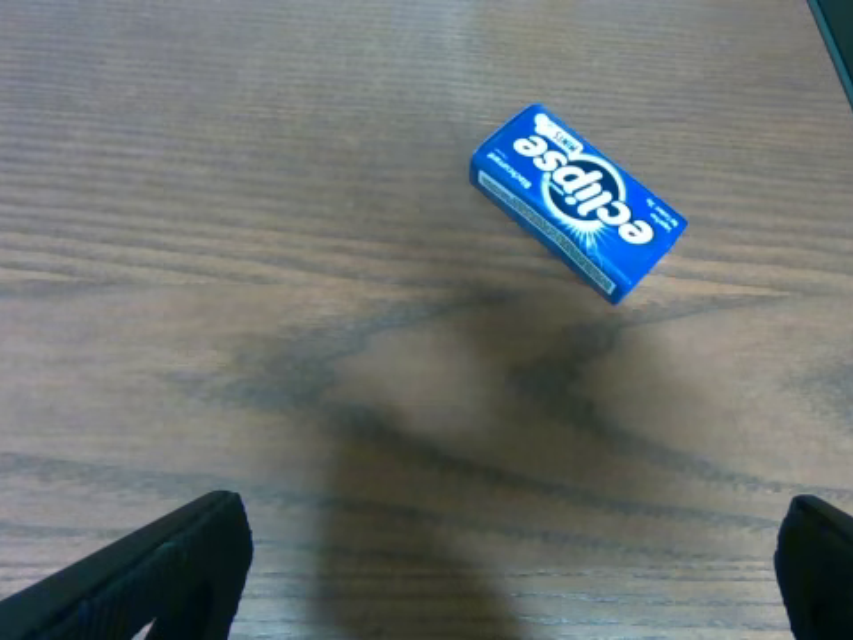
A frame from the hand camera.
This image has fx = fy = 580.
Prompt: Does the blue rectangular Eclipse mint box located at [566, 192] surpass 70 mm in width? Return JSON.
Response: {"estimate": false}

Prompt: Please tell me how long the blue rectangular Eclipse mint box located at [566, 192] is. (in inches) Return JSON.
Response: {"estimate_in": 3.0}

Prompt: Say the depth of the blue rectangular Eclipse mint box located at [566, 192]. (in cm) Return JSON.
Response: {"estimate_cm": 21.0}

